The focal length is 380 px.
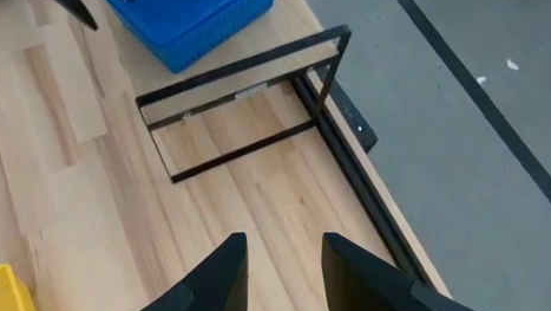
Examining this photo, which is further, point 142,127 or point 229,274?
point 142,127

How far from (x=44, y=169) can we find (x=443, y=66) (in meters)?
1.584

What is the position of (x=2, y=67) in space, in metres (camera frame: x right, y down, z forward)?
(-0.380, -0.122, 0.516)

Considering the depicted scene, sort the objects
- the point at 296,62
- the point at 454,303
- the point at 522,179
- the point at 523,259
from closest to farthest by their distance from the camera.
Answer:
the point at 454,303, the point at 296,62, the point at 523,259, the point at 522,179

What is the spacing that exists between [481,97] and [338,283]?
1.738 metres

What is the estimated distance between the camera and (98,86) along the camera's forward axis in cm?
51.7

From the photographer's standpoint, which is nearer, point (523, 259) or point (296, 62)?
point (296, 62)

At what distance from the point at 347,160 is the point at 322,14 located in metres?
1.360

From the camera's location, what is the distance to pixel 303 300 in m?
0.430

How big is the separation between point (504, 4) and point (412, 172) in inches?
39.00

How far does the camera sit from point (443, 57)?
1668 mm

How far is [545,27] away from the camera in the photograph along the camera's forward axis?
70.57 inches

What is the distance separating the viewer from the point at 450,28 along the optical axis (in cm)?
173.6

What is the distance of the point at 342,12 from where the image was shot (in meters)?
1.719

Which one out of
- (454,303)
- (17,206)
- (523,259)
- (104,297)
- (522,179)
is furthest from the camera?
(522,179)

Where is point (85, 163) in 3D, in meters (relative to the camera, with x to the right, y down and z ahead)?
(-0.241, 0.010, 0.470)

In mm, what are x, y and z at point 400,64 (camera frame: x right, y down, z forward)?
(510, -370, 1632)

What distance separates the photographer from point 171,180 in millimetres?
471

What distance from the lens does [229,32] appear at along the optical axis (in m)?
0.389

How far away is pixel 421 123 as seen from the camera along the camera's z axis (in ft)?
5.004

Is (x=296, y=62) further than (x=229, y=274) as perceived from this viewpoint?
Yes

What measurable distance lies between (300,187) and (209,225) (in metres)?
0.123

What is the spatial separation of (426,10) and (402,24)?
0.144 m
